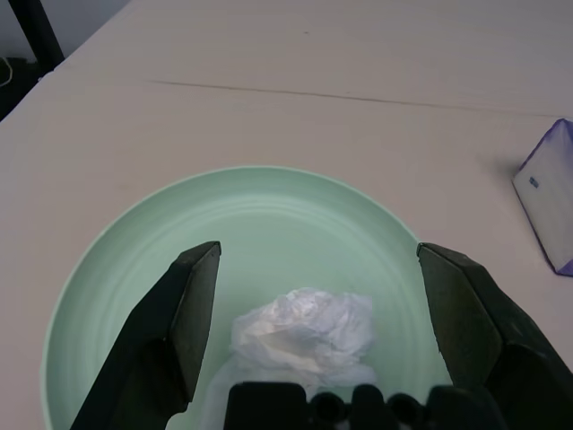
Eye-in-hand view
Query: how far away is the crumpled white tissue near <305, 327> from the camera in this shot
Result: about 15.3 centimeters
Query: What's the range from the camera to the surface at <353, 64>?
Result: about 41.1 centimeters
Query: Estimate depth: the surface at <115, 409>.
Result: about 6.1 centimeters
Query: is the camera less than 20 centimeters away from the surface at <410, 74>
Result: no
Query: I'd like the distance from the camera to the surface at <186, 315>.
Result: about 8.7 centimeters
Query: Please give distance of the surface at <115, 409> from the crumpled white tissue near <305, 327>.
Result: about 10.1 centimeters
